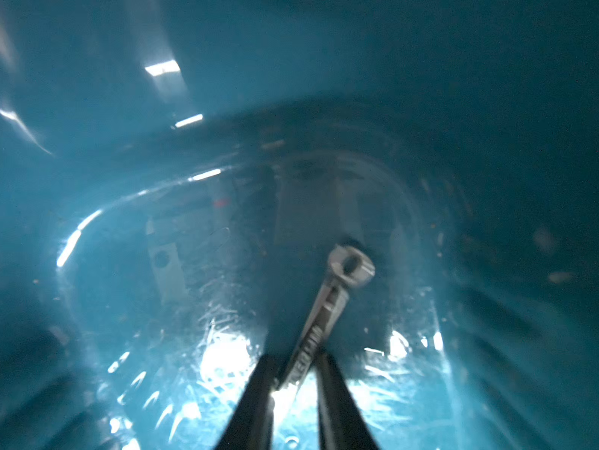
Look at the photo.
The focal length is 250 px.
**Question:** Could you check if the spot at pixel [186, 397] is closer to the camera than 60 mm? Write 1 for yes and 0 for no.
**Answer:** 0

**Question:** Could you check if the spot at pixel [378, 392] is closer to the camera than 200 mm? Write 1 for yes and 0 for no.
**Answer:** 1

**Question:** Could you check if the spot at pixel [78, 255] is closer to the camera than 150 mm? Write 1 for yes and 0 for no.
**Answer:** 1

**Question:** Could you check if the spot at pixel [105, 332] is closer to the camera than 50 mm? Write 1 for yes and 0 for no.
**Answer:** 0

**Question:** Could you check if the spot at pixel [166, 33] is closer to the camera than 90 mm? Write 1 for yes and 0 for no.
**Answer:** 1

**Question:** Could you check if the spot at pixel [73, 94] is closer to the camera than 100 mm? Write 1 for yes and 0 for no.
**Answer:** 1

